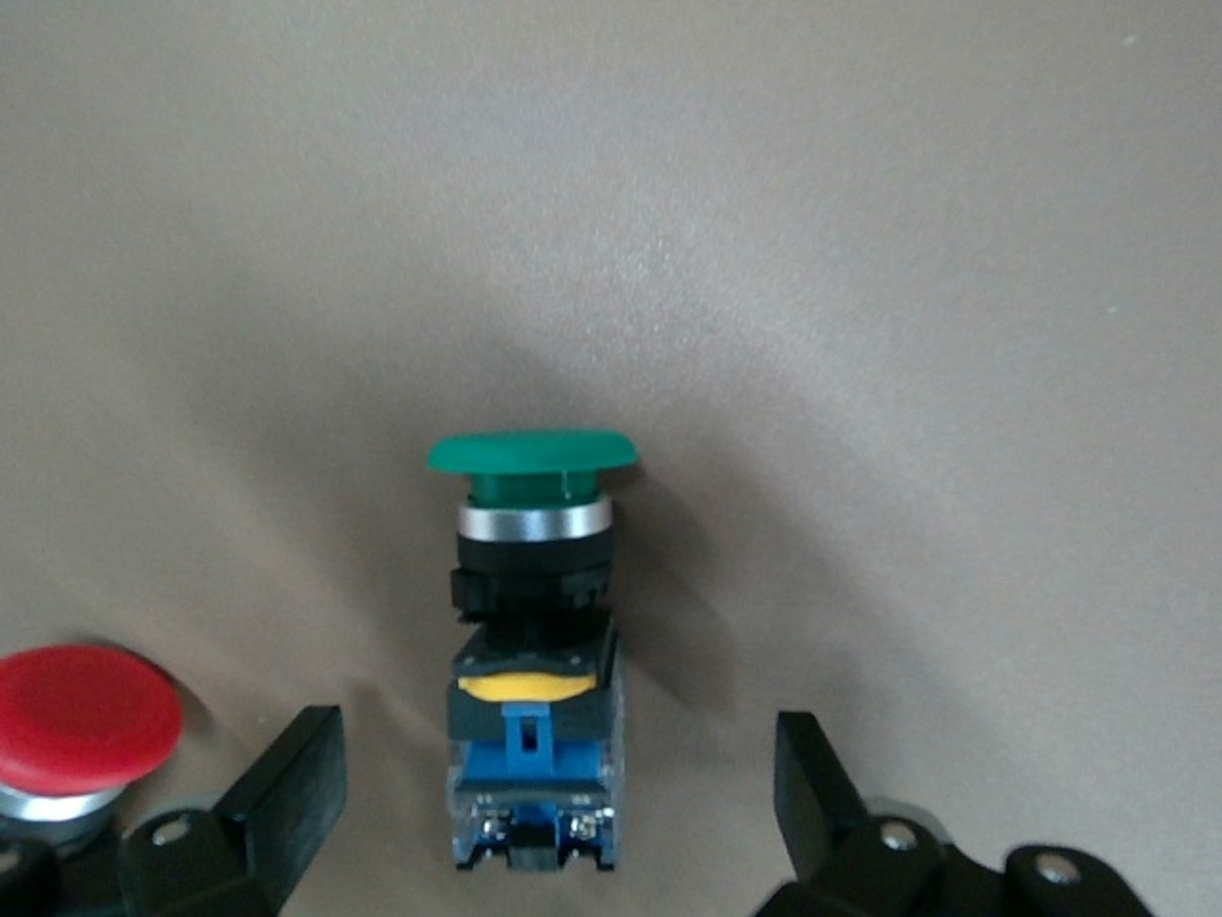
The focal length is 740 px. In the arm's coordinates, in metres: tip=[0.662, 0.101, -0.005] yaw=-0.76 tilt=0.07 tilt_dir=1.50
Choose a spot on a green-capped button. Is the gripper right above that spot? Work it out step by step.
Green-capped button: pixel (520, 469)
Going straight down, the gripper lands at: (567, 730)
Error right in the picture: about -0.004 m
Error up in the picture: about 0.061 m
Picture right, in the arm's axes = (cos(yaw), sin(yaw)) = (cos(-0.76), sin(-0.76)) = (0.725, -0.689)
Picture up, in the arm's axes = (-sin(yaw), cos(yaw)) = (0.689, 0.725)
Move = error right * picture right + error up * picture up = -0.004 * (0.725, -0.689) + 0.061 * (0.689, 0.725) = (0.039, 0.047) m
Goal = tip + move = (0.662, 0.101) + (0.039, 0.047) = (0.701, 0.148) m
Distance to move = sqrt(0.039^2 + 0.047^2) = 0.061 m
Lined up (within 0.02 m)? 0.061 >= 0.02, so no
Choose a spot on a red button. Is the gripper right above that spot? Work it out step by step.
Red button: pixel (90, 717)
Going straight down, the gripper lands at: (567, 730)
Error right in the picture: about -0.094 m
Error up in the picture: about 0.010 m
Picture right, in the arm's axes = (cos(yaw), sin(yaw)) = (cos(-0.76), sin(-0.76)) = (0.725, -0.689)
Picture up, in the arm's axes = (-sin(yaw), cos(yaw)) = (0.689, 0.725)
Move = error right * picture right + error up * picture up = -0.094 * (0.725, -0.689) + 0.010 * (0.689, 0.725) = (-0.061, 0.072) m
Goal = tip + move = (0.662, 0.101) + (-0.061, 0.072) = (0.601, 0.173) m
Distance to move = sqrt((-0.061)^2 + 0.072^2) = 0.094 m
Lined up (within 0.02 m)? 0.094 >= 0.02, so no
